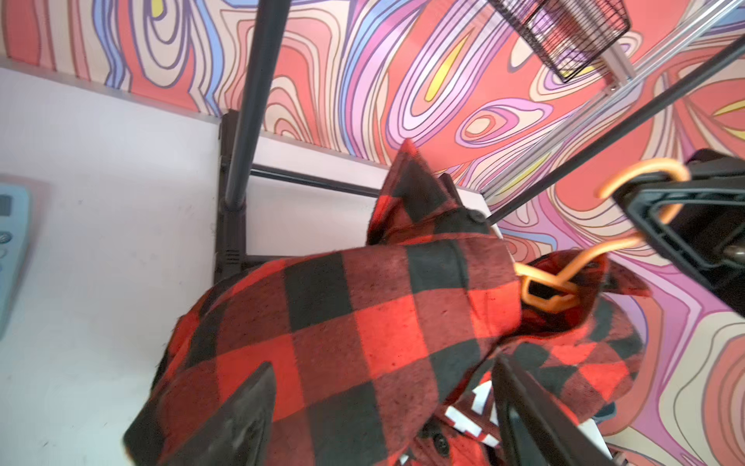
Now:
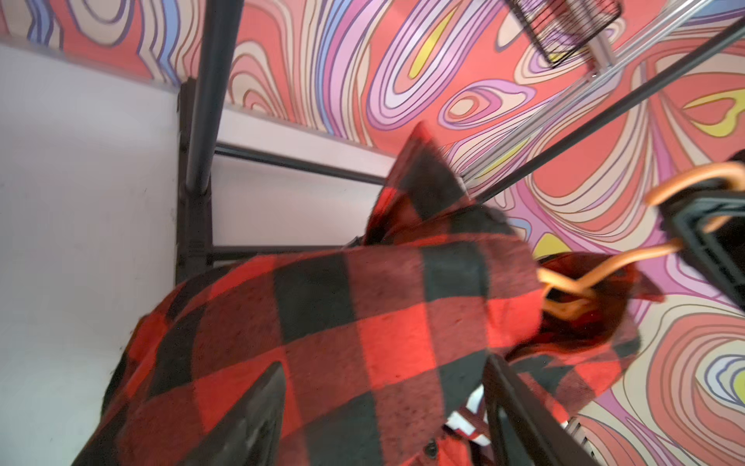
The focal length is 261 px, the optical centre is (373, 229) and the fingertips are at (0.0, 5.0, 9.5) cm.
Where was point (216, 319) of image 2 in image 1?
[237, 309]
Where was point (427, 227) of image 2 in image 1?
[417, 229]
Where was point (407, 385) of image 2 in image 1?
[403, 373]
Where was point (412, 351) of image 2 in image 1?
[405, 340]
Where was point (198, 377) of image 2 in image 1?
[220, 354]
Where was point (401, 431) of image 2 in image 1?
[401, 418]
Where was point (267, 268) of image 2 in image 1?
[280, 266]
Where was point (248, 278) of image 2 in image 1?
[264, 276]
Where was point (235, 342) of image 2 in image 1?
[251, 327]
